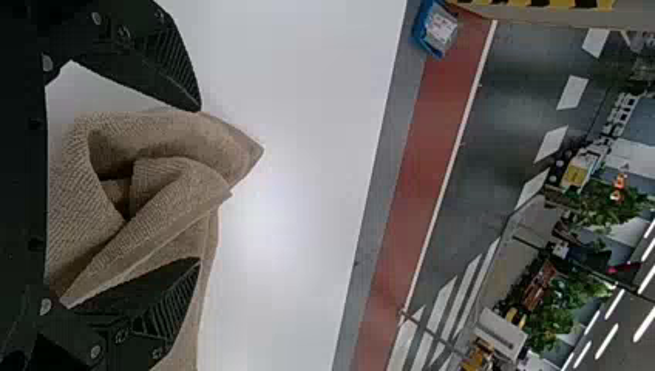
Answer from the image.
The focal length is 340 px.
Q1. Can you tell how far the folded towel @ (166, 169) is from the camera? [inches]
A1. about 9.5 inches

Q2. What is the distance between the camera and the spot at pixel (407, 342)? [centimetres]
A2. about 406.8 centimetres

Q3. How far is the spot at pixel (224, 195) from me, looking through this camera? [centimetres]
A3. about 28.7 centimetres

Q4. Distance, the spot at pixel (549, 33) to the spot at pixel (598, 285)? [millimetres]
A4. about 8670 millimetres

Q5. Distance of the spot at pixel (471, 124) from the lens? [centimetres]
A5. about 301.8 centimetres

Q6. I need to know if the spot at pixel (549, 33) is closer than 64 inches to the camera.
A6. nope

